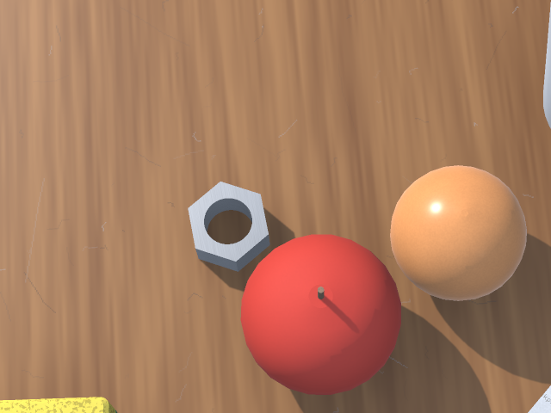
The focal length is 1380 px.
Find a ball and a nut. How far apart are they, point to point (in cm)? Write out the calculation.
Ball: pixel (458, 233), depth ≈ 55.2 cm
Nut: pixel (219, 204), depth ≈ 60.5 cm
Gap in the image plane ≈ 9.8 cm
Depth gap = 60.5 - 55.2 = 5.3 cm
Total distance = √(gap in the image plane² + depth gap²) = √(9.8² + 5.3²) = 11.1 cm
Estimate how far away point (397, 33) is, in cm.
64.0
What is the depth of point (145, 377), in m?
0.594
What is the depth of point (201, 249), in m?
0.593
